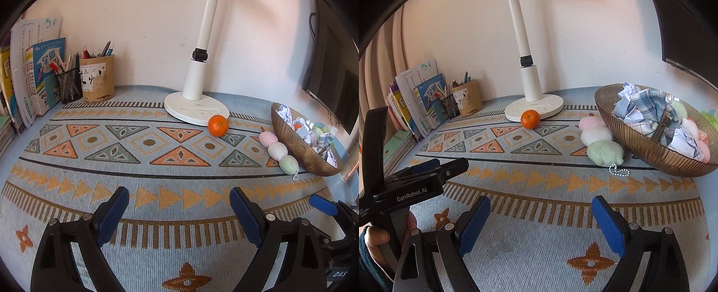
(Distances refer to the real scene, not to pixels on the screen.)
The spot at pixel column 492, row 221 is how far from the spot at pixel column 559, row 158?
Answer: 13.0 centimetres
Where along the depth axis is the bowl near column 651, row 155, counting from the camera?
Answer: 11.3 centimetres
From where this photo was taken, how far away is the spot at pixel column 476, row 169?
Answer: 22.1 centimetres
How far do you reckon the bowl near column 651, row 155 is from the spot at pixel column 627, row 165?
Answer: 6.2 centimetres
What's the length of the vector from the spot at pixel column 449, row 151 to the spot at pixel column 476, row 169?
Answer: 12.9 centimetres
